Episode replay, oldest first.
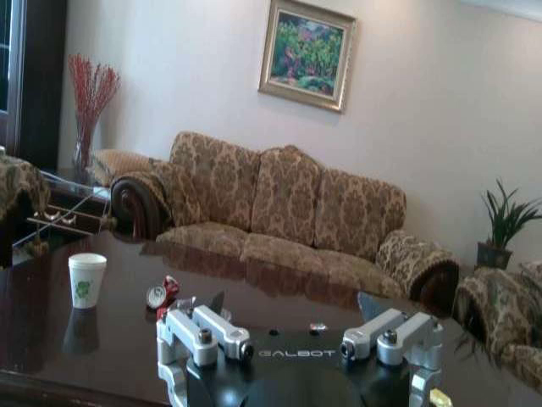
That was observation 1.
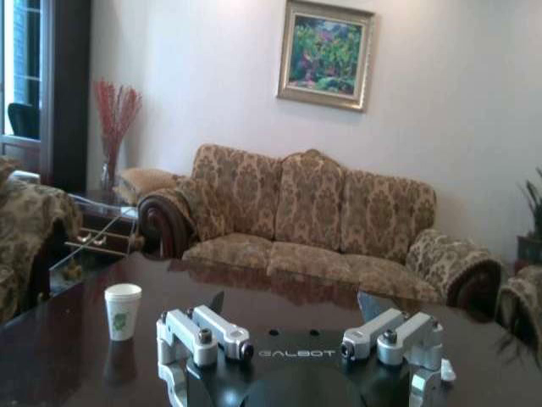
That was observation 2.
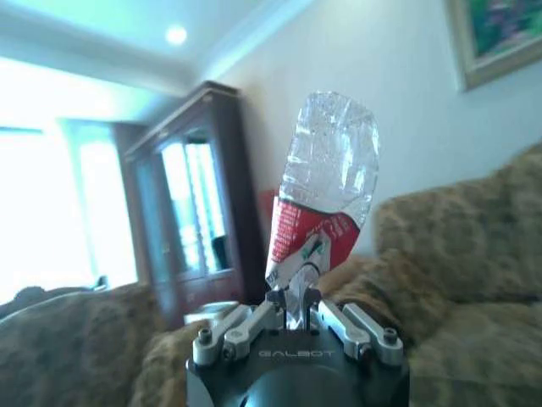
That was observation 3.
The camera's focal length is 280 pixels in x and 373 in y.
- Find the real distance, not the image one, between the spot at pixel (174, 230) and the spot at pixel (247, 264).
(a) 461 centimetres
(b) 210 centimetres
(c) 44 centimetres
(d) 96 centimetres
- (d)
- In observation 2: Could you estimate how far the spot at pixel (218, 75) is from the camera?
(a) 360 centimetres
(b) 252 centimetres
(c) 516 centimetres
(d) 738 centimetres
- (b)
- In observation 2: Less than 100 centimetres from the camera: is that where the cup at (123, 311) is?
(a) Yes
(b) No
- (a)
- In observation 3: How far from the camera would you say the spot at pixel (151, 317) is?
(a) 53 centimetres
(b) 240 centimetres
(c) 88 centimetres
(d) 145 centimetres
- (d)
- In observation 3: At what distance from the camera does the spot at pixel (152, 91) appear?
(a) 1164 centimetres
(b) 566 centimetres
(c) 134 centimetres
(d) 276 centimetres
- (d)
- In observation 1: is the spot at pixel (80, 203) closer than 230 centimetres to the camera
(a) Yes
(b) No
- (a)
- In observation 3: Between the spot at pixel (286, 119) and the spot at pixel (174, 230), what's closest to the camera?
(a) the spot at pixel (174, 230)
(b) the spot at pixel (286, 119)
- (b)
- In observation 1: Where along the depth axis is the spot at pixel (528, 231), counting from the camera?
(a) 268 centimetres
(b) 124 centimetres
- (a)
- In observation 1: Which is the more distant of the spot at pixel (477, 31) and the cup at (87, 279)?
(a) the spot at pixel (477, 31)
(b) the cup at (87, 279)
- (a)
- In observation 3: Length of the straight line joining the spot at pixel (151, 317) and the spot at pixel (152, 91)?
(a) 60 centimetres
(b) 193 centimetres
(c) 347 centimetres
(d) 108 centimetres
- (b)
